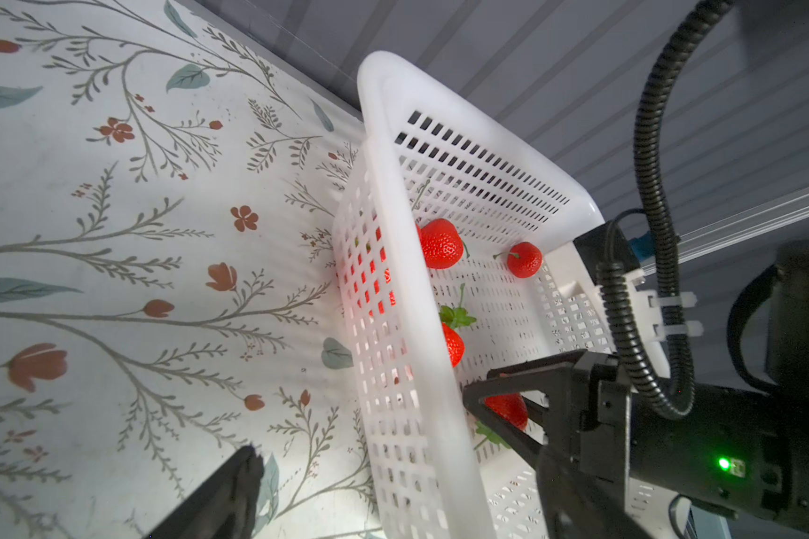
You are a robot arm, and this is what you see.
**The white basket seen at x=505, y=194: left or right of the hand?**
right

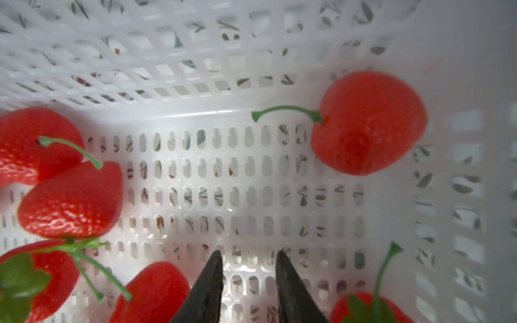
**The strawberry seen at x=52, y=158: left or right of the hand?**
left

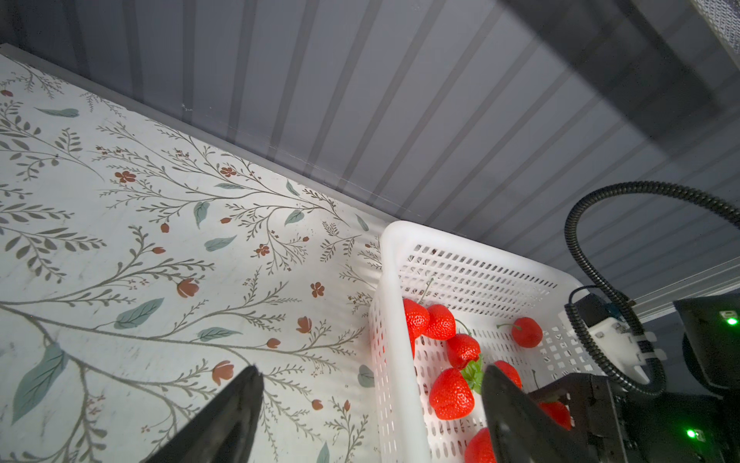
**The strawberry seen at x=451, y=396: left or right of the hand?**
right

